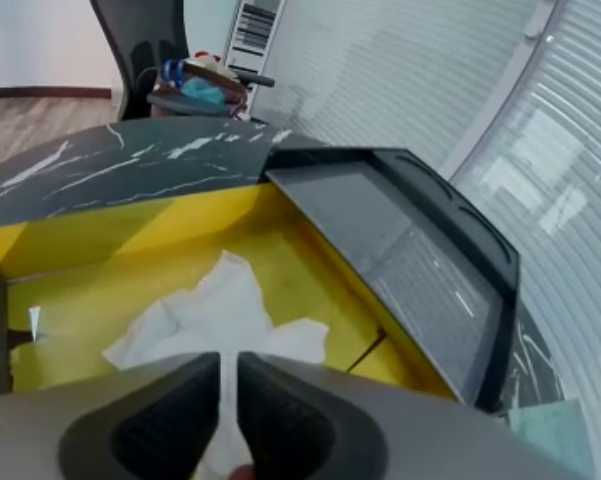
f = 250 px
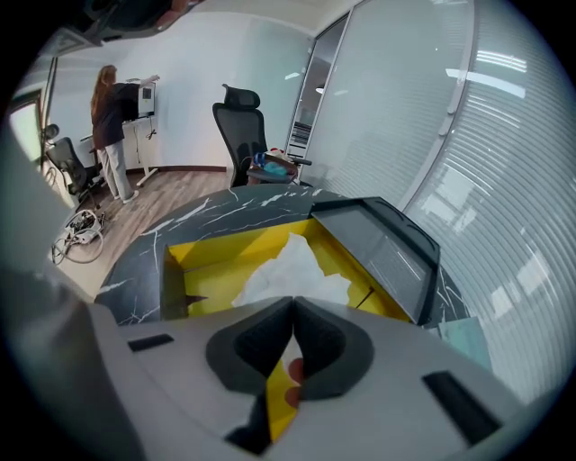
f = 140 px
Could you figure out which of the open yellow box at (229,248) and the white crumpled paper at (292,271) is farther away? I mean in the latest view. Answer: the open yellow box
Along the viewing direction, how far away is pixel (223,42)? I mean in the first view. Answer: 1647mm
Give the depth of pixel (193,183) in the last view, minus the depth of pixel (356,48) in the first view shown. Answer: 867mm
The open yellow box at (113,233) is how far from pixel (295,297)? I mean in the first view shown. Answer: 134mm
